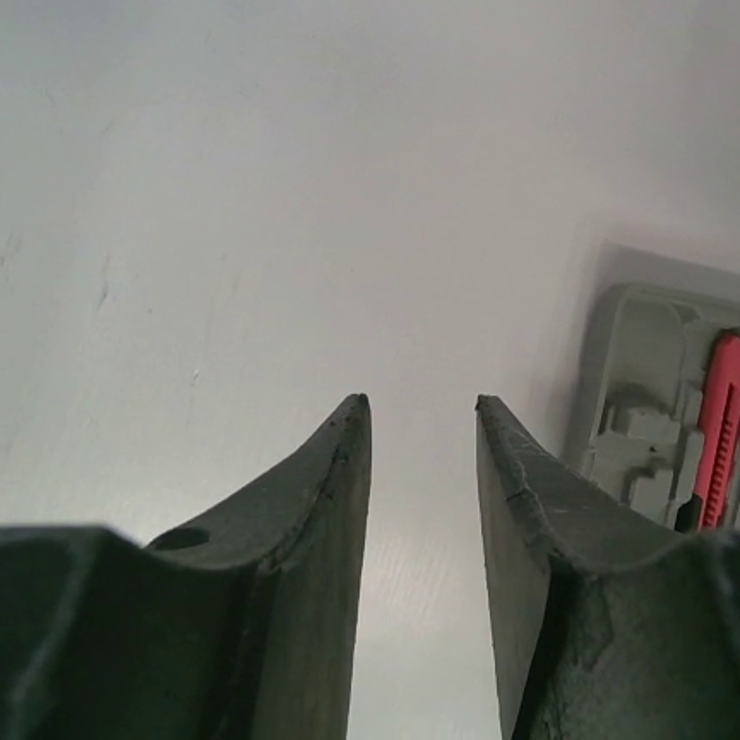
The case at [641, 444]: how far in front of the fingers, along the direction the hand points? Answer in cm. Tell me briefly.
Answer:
10.1 centimetres more.
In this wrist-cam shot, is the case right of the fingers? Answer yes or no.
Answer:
Yes.
